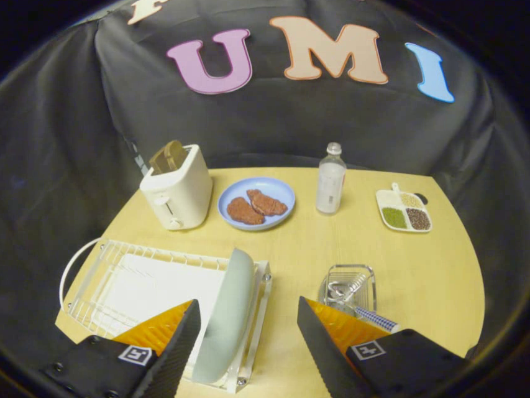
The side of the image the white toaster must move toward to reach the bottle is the right.
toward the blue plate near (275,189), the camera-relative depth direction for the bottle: farther
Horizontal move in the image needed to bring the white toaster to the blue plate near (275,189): right.
